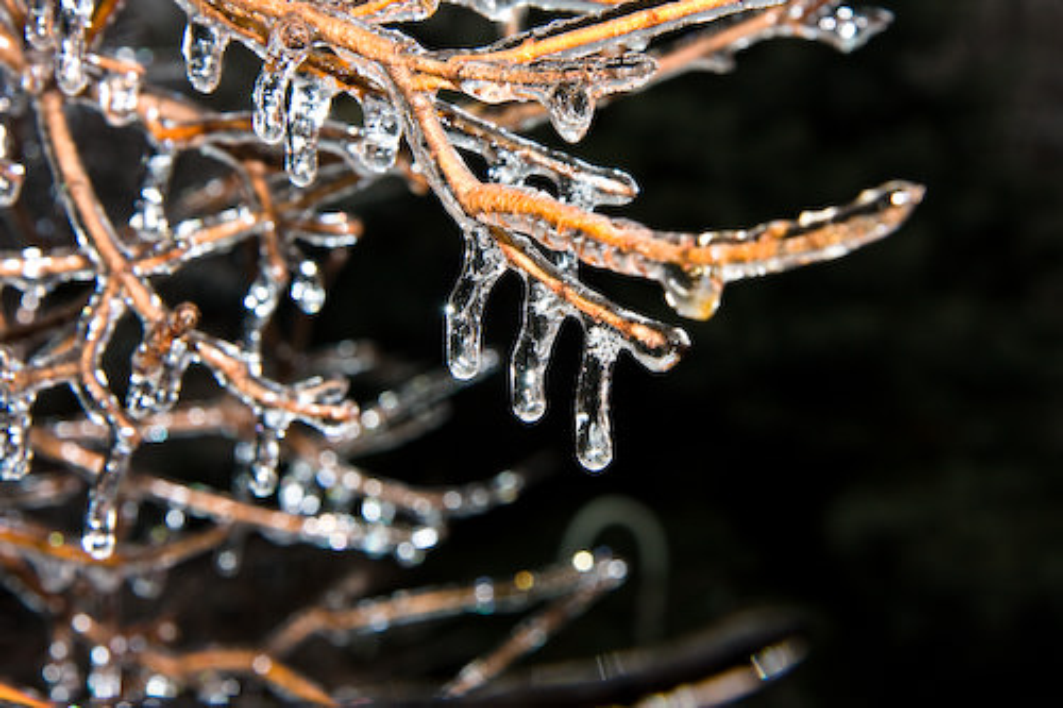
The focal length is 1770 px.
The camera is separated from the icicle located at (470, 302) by 29 centimetres.
